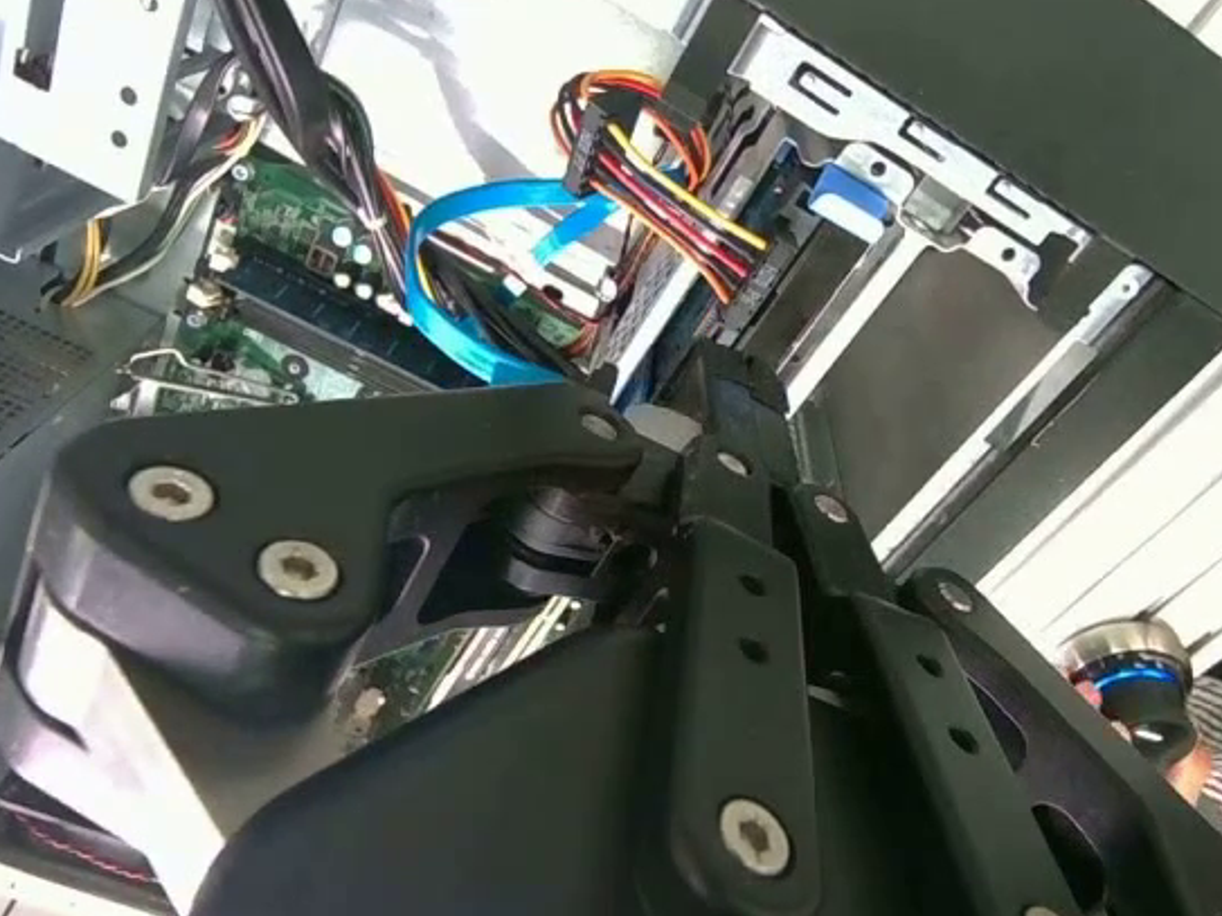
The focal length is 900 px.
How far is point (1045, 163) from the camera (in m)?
0.170
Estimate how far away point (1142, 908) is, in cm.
8.5
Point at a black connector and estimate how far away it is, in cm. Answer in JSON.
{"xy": [617, 104], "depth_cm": 19.8}
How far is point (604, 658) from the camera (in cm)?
8.3
